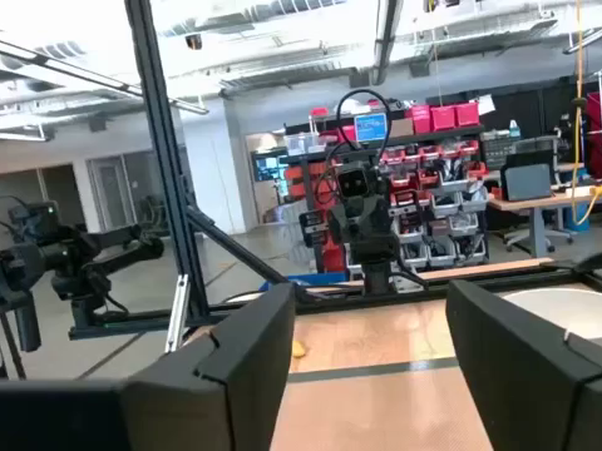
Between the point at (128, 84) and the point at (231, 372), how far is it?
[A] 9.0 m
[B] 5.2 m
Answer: B
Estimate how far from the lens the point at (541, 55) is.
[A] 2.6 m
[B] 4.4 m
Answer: B
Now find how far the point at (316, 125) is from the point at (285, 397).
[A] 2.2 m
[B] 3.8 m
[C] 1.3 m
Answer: B
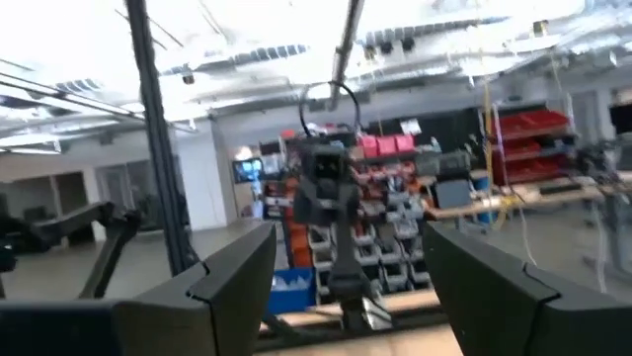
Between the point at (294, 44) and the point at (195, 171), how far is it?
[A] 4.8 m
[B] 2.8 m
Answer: B
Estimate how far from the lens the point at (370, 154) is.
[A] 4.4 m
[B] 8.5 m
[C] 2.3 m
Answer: C
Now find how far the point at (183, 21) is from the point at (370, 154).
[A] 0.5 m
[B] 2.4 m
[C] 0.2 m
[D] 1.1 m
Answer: B
